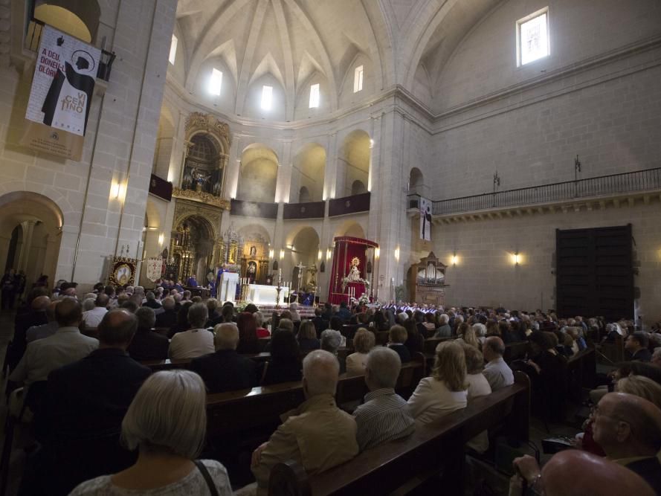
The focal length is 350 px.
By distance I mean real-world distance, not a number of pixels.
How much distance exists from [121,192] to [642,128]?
17.5 meters

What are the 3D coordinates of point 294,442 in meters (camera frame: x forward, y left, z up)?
(1.76, 0.18, -0.97)

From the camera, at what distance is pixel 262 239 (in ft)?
66.6

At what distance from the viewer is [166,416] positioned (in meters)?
1.12

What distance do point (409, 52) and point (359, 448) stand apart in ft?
61.4

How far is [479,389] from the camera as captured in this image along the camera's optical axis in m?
3.06

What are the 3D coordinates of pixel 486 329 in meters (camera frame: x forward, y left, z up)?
(6.23, -2.73, -1.43)

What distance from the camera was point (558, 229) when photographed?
13708 millimetres

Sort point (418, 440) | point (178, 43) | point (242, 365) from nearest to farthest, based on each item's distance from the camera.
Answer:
1. point (418, 440)
2. point (242, 365)
3. point (178, 43)

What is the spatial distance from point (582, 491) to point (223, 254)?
61.7ft

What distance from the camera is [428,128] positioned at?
18863 millimetres

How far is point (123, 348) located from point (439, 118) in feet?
64.2

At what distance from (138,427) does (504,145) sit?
59.8 ft

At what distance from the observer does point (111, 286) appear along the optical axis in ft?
21.2

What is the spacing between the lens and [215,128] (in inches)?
749

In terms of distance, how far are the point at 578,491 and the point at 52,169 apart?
10.7m

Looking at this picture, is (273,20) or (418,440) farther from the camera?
(273,20)

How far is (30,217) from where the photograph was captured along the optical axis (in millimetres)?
12058

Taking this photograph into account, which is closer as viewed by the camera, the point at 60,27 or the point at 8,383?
the point at 8,383

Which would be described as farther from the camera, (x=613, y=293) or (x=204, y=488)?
(x=613, y=293)

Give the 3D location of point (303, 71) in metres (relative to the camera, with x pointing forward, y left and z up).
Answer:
(20.97, 1.61, 10.54)

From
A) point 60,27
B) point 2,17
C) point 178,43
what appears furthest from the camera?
point 178,43

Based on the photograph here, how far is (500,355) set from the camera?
357cm
